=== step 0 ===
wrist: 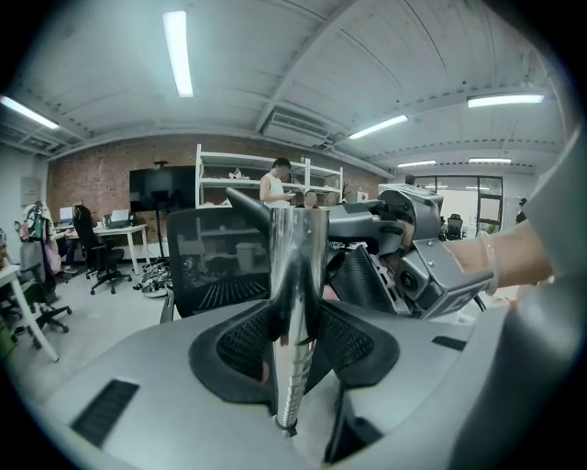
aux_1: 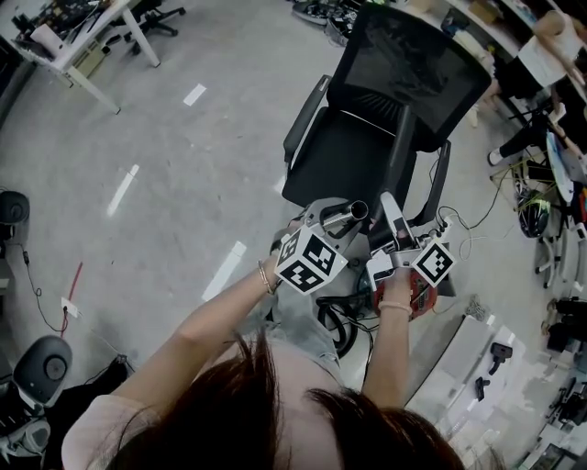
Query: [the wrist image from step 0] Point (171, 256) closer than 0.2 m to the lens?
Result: No
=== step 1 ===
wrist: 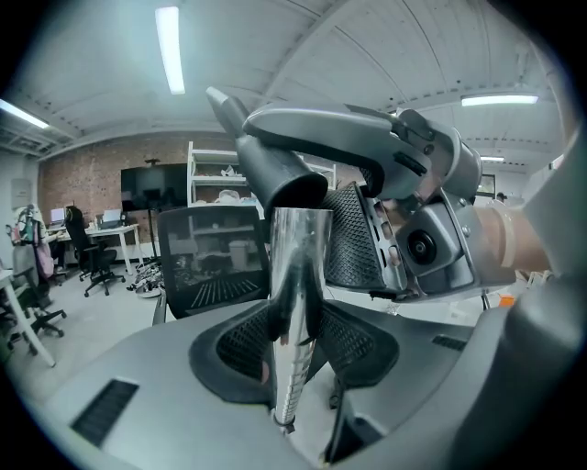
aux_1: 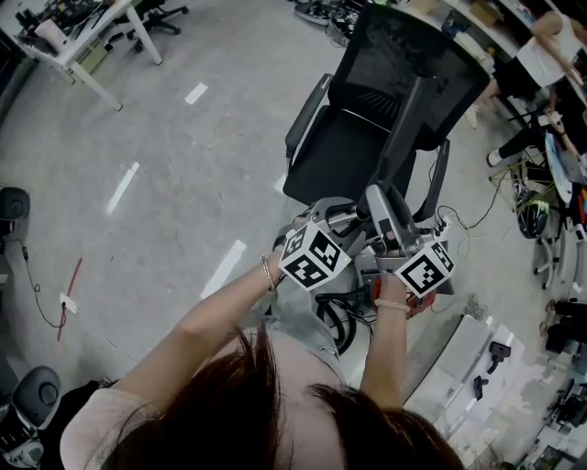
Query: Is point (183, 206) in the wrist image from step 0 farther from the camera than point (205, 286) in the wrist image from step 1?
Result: Yes
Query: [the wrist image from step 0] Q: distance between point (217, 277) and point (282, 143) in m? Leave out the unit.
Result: 3.54
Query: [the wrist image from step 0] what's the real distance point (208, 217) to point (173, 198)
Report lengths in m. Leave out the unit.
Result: 2.24
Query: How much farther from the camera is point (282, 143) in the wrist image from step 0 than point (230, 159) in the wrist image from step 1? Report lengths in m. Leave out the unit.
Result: 0.75
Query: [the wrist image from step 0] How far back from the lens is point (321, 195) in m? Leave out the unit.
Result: 4.13
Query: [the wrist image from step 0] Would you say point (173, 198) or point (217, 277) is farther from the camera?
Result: point (173, 198)
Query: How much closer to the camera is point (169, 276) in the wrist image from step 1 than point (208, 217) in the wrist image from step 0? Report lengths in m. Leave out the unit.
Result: 0.16
